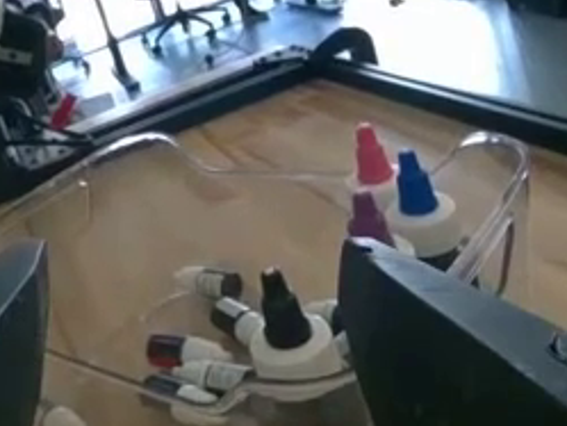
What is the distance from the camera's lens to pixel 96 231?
23.35 inches

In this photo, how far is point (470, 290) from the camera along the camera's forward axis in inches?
3.63

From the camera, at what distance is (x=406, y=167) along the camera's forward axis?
0.30 m

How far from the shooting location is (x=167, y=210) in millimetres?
593

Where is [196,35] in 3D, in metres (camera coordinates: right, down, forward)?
(-0.465, -0.951, 3.898)

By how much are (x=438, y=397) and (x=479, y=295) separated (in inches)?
0.52

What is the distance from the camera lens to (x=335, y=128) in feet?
2.20

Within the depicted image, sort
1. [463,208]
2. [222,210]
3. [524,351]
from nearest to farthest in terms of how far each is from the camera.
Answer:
[524,351] → [463,208] → [222,210]

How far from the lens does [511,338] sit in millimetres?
79

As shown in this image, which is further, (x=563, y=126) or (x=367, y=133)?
(x=563, y=126)

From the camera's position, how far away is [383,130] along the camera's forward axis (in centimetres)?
63.8

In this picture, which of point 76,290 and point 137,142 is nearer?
point 76,290

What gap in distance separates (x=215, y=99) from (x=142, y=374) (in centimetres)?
43.0

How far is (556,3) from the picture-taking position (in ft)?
11.21

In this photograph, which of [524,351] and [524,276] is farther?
[524,276]

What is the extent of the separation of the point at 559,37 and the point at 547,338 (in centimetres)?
352.9

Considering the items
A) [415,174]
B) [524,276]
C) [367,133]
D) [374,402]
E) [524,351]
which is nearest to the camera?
[524,351]

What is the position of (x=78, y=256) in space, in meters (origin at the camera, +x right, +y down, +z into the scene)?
(-0.158, 0.034, 0.558)

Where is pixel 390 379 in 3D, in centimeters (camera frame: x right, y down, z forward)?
(1.2, 2.0, 9.5)

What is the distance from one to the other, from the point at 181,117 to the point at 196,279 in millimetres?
324

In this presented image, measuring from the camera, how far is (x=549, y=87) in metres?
2.90

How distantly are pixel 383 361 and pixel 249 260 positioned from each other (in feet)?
1.32

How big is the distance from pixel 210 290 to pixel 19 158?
0.35 m
